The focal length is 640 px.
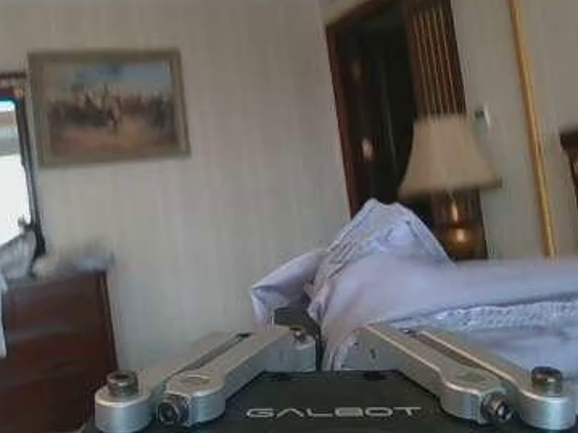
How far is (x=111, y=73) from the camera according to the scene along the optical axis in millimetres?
3418

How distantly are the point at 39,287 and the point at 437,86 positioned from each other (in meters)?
2.052

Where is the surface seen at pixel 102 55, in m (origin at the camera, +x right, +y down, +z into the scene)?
(-1.023, -0.882, 3.399)

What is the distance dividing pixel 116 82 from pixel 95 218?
74.9 cm

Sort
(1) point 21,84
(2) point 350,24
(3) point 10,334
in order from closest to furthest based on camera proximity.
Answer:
(3) point 10,334
(1) point 21,84
(2) point 350,24

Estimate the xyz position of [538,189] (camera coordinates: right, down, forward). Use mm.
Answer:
(1004, -112, 2561)

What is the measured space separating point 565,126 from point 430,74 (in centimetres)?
80.8

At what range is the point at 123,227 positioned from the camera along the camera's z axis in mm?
3452

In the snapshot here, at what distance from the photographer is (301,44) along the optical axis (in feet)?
12.789

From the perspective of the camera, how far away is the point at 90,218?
3.383 metres

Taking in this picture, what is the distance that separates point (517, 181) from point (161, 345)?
80.75 inches

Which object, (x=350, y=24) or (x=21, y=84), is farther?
(x=350, y=24)

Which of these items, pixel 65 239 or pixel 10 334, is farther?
pixel 65 239

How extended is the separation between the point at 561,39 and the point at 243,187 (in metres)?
1.955

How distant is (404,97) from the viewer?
371.4 cm

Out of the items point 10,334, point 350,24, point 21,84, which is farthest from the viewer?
point 350,24

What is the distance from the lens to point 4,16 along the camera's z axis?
3203mm

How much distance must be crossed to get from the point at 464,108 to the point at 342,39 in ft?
4.028

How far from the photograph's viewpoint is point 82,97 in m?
3.355

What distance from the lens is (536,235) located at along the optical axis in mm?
2619

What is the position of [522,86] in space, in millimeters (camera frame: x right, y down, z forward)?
(950, -533, 2559)

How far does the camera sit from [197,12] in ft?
11.907
